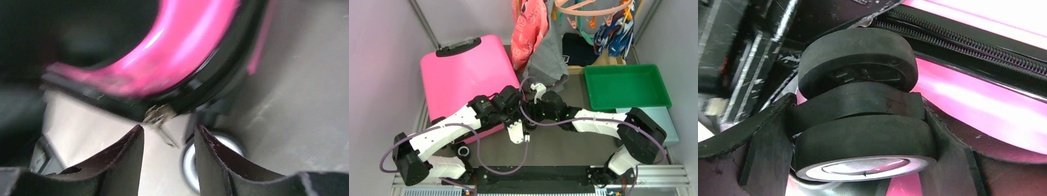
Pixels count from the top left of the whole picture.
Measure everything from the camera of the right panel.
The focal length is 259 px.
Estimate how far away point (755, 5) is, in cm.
11.7
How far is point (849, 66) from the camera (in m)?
0.119
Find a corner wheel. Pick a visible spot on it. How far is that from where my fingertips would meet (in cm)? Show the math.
Where the fingertips would meet: at (849, 98), depth ≈ 14.9 cm
Corner wheel: at (856, 66), depth ≈ 12.0 cm
Forward = object depth - fingertip depth = 12.0 - 14.9 = -2.9 cm
Right of the fingertips ≈ 0.3 cm
Down from the fingertips ≈ -1.9 cm
Distance = sqrt(forward^2 + right^2 + down^2) = sqrt((-2.9)^2 + 0.3^2 + (-1.9)^2) = 3.5 cm
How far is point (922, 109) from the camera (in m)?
0.117
